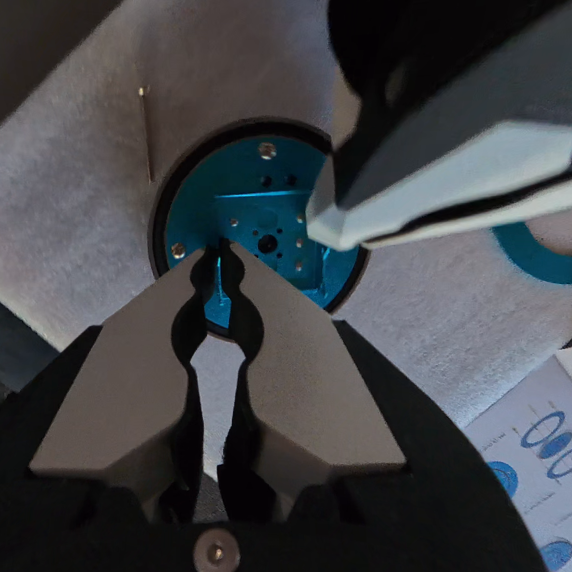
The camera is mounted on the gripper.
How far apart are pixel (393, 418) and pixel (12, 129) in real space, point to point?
6.6 inches
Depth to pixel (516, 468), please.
10.7 inches
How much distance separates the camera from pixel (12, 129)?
5.5 inches
